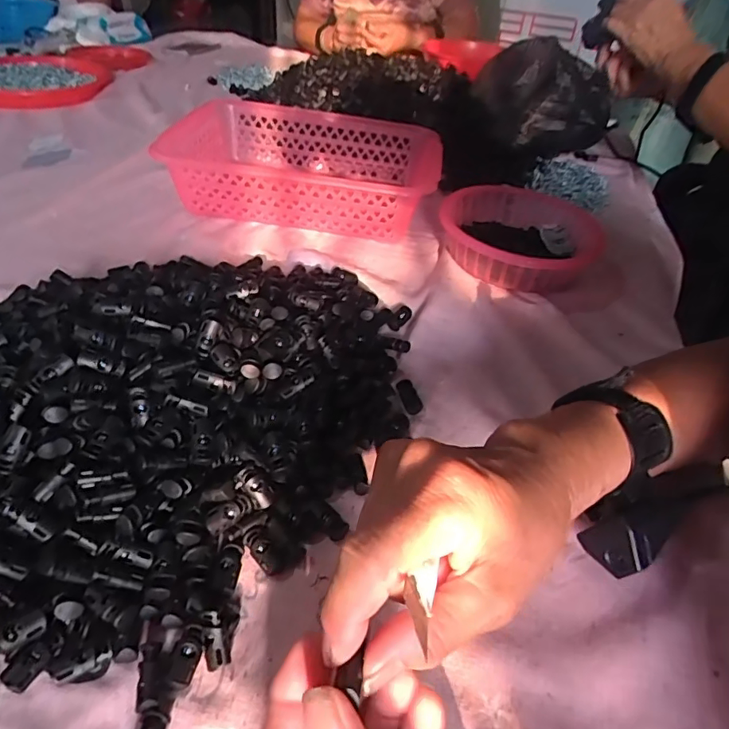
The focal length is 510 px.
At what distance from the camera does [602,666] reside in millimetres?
264

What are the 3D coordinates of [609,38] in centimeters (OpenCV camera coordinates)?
(34.7, -46.2, 73.0)

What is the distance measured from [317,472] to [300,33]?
143.8 centimetres

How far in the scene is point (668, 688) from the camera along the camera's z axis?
10.18 inches

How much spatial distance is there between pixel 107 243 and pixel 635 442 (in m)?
0.507

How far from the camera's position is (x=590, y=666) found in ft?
0.864

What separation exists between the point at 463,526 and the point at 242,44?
1353mm

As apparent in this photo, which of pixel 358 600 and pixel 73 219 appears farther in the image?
pixel 73 219

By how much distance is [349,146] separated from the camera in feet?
2.218

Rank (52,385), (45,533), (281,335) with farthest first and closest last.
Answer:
1. (281,335)
2. (52,385)
3. (45,533)

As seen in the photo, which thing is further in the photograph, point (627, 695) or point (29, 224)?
point (29, 224)

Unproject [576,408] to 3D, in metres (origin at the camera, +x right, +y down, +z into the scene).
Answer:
(0.121, 0.025, 0.295)

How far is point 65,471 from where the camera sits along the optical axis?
274 mm

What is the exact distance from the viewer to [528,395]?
0.411 meters

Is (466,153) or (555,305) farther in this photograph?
(466,153)

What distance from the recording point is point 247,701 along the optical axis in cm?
23.7

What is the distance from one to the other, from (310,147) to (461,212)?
0.772ft

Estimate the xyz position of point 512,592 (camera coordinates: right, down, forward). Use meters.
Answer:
(0.059, 0.091, 0.206)

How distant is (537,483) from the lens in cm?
23.3

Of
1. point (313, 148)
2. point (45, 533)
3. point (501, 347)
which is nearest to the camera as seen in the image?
point (45, 533)

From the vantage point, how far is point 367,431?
1.164ft

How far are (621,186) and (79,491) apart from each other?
0.795m

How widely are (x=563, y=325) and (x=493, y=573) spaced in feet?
1.104
